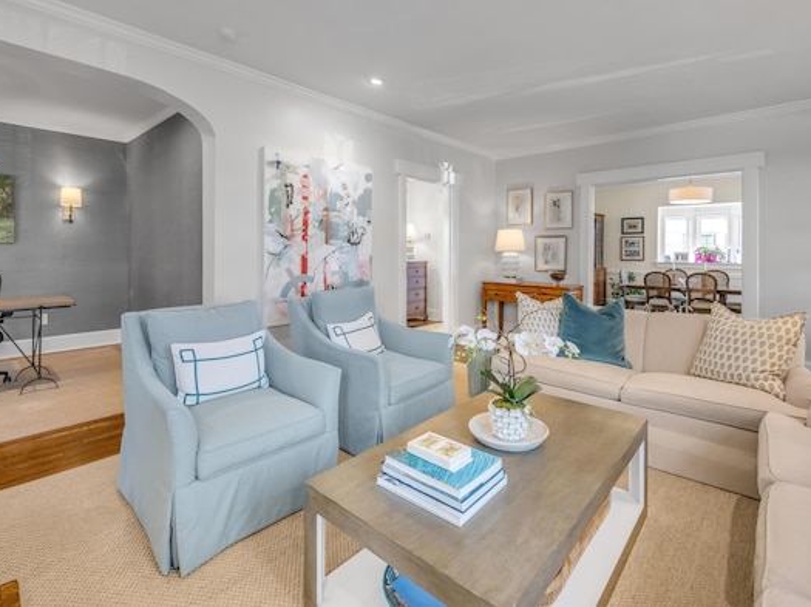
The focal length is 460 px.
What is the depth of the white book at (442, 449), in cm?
139.5
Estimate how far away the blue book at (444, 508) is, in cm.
133.3
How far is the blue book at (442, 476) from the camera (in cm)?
135.9
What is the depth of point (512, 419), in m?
1.69
